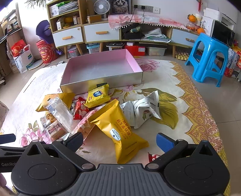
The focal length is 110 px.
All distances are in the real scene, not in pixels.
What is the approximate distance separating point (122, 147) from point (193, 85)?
34.8cm

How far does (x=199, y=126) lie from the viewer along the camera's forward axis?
24.1 centimetres

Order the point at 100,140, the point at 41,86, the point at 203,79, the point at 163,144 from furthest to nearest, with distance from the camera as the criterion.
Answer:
the point at 203,79 → the point at 41,86 → the point at 100,140 → the point at 163,144

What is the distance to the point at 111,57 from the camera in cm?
44.4

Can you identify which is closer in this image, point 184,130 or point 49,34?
point 184,130

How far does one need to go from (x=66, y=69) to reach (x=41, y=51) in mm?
1257

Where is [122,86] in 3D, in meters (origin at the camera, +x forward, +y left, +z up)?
(0.340, -0.003, 0.061)

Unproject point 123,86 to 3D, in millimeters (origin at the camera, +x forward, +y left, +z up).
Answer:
(341, -7, 61)

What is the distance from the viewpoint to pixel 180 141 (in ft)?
0.28

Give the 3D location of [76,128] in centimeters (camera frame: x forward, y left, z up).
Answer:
(21.4, 9.2, -4.5)

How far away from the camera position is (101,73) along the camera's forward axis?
38.5 cm

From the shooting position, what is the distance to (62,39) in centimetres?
94.7

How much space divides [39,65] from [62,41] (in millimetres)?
575

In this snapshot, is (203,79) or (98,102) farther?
(203,79)

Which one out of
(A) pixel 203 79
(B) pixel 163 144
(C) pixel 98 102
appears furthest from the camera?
(A) pixel 203 79

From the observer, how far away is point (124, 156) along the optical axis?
19.2cm

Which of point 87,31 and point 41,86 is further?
point 87,31

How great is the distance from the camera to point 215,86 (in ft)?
2.79

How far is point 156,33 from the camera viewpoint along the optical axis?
957 millimetres

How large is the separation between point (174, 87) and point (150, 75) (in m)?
0.10

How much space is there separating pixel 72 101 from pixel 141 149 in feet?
0.73

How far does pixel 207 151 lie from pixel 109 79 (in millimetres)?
290

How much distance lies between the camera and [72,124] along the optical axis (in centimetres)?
23.4
